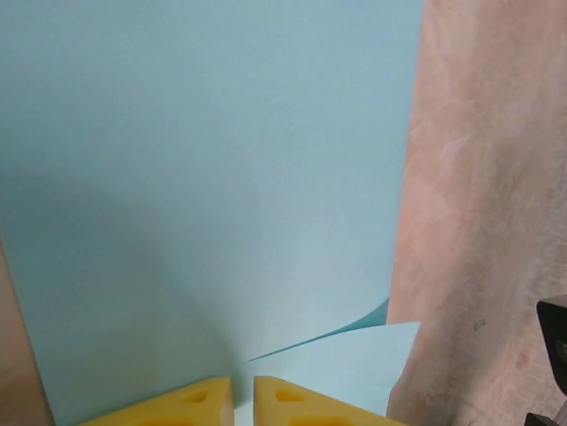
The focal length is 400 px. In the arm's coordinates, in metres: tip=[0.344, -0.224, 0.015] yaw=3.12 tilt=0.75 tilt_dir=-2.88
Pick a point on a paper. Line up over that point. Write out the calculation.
Paper: pixel (192, 160)
Spot straight below the gripper: (234, 390)
Gap right in the picture ~ -0.010 m
Gap up in the picture ~ 0.053 m
Picture right, in the arm's axes = (cos(yaw), sin(yaw)) = (cos(3.12), sin(3.12)) = (-1.000, 0.022)
Picture up, in the arm's axes = (-sin(yaw), cos(yaw)) = (-0.022, -1.000)
Move = gap right * picture right + gap up * picture up = -0.010 * (-1.000, 0.022) + 0.053 * (-0.022, -1.000) = (0.009, -0.053) m
Goal = tip + move = (0.344, -0.224) + (0.009, -0.053) = (0.353, -0.277) m
Distance to move = sqrt(0.009**2 + (-0.053)**2) = 0.054 m
Lined up before the move (within 0.02 m)? 0.054 >= 0.02, so no
